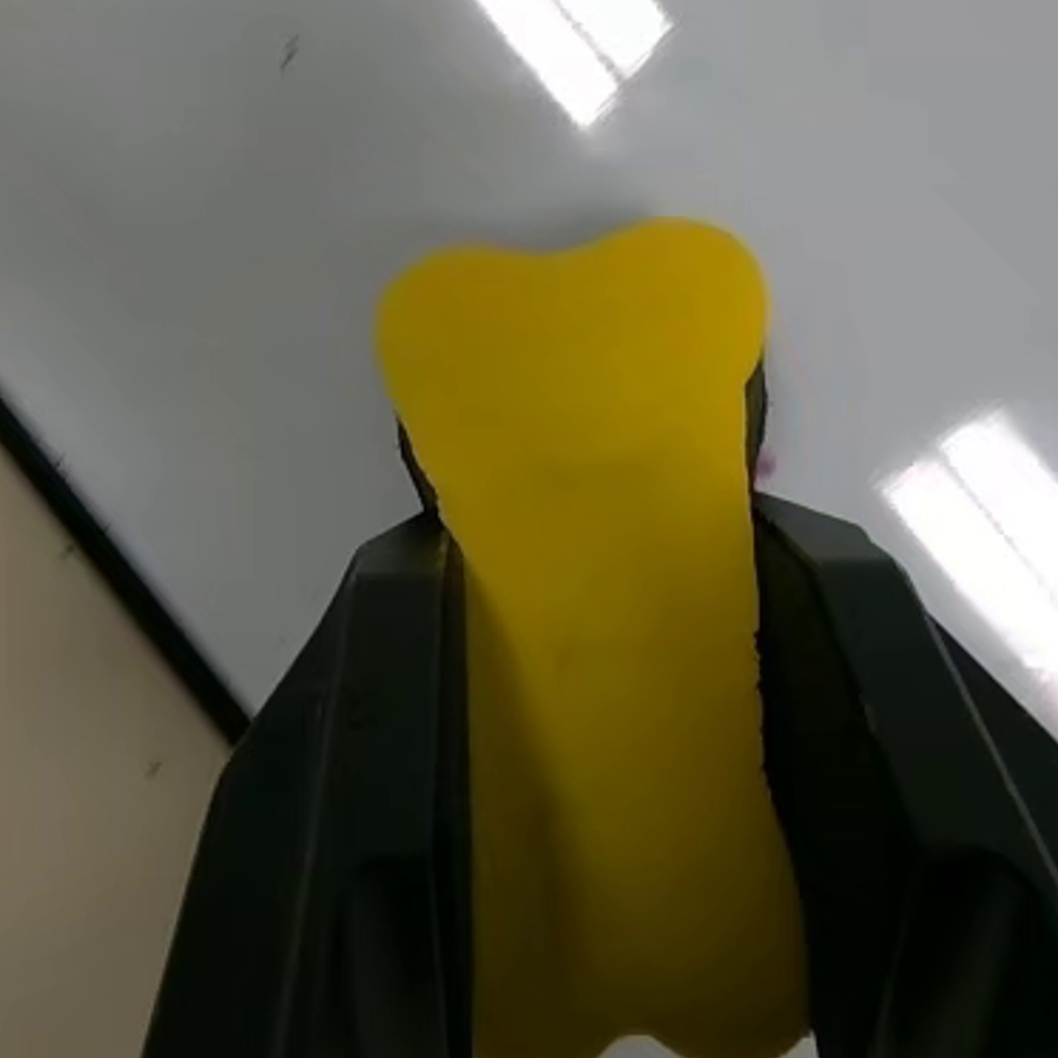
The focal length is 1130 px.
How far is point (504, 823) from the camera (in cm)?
8.1
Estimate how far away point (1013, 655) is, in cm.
10.7
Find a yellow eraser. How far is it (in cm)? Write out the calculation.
Position in the image: (590, 618)
Edge pixels: (567, 251), (616, 1040)
Span in the image = sqrt((616 - 567)^2 + (1040 - 251)^2) = 791 px
Physical span ≈ 5.9 cm
Depth = focal length * physical span / span in the image = 1130 * 5.9 / 791 = 8.4 cm
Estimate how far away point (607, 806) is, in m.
0.080
